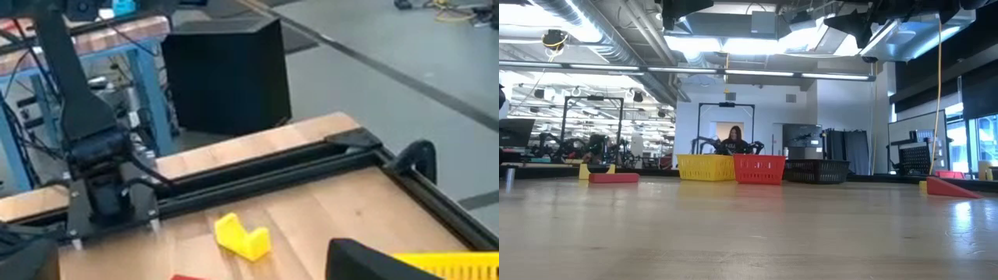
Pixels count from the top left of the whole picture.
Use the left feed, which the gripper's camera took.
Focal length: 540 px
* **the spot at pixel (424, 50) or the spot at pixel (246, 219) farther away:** The spot at pixel (424, 50)
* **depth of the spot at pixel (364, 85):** 329 cm
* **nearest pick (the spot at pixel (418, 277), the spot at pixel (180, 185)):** The spot at pixel (418, 277)
